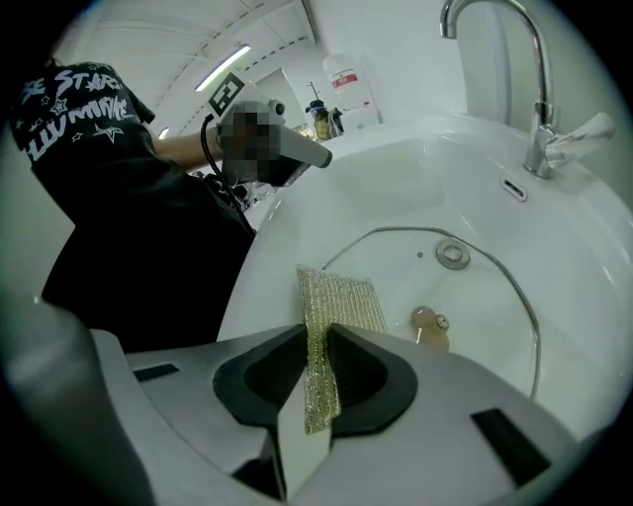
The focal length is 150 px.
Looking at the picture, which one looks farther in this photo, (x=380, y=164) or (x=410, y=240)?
(x=380, y=164)

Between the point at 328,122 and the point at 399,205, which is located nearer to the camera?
the point at 399,205

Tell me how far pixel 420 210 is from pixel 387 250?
144 mm

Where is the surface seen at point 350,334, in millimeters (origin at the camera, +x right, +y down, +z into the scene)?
(22, 54, 89)

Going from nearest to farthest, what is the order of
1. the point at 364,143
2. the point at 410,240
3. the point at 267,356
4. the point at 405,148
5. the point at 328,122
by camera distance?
the point at 267,356
the point at 410,240
the point at 405,148
the point at 364,143
the point at 328,122

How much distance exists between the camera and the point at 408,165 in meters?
0.347

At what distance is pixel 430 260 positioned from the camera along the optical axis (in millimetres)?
238

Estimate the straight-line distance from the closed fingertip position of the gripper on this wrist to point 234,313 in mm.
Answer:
85

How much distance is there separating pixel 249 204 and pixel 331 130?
1.823 meters

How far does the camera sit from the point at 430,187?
0.322 metres

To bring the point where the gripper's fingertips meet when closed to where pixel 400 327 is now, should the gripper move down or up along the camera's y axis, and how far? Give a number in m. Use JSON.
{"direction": "down", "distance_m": 0.061}

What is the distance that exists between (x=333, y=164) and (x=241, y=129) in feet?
1.019

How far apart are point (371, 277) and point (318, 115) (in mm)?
2133

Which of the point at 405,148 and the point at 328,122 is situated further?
the point at 328,122

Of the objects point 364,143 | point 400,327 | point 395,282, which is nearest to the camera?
point 400,327

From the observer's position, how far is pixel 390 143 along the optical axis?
0.337 meters

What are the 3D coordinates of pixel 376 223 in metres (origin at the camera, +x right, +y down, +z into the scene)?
(0.140, -0.067, 0.338)

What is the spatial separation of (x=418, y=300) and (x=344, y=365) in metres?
0.190

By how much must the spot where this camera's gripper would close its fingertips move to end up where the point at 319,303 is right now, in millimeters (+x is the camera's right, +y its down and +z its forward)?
(9, -8, 20)

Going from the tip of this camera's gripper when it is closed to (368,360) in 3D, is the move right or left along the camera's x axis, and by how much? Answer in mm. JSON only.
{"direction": "right", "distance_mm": 34}

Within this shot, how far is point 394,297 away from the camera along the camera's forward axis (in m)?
0.228

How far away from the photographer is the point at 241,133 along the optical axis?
0.464 feet

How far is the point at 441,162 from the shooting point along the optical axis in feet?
0.898

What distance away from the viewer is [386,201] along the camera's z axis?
36.5 centimetres

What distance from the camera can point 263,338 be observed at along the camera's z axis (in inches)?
3.14

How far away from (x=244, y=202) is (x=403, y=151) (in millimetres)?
2732

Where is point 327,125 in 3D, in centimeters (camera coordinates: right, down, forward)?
(12.9, -157.9, 152.6)
